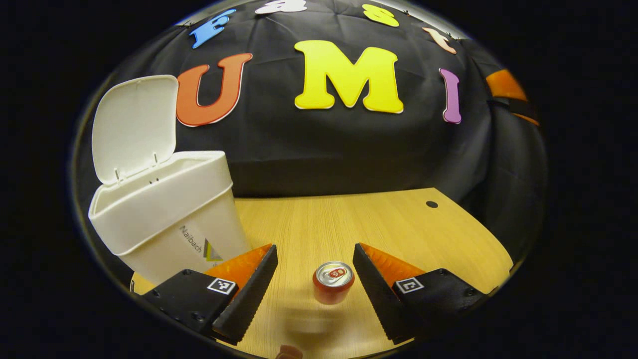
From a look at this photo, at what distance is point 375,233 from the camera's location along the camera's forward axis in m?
0.40

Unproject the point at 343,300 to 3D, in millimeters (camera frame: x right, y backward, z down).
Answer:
(43, -199, 229)

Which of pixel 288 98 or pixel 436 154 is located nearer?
pixel 288 98

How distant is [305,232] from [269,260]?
29.8cm

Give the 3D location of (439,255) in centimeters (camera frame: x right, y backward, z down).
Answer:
(31.4, -28.0, 21.5)

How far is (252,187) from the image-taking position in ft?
1.81

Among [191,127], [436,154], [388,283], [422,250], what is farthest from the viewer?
[436,154]

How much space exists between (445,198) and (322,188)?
0.59m

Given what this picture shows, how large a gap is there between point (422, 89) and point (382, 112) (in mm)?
247

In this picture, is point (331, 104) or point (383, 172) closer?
point (331, 104)

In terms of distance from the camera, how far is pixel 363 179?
1.895ft

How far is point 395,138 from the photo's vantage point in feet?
1.67

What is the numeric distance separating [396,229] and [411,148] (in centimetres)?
35.0

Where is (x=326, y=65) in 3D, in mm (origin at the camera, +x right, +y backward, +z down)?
(26, -391, -437)

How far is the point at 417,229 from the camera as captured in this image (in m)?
0.40

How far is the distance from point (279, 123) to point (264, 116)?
0.186 feet

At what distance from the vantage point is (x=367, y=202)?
1.855 feet

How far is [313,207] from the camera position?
53.0 centimetres

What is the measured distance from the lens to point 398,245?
344mm

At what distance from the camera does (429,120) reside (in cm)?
48.0

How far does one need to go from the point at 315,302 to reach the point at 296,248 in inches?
6.27

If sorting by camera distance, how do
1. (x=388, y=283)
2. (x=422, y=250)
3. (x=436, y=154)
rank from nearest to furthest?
(x=388, y=283) < (x=422, y=250) < (x=436, y=154)

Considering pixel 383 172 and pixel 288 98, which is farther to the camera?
pixel 383 172
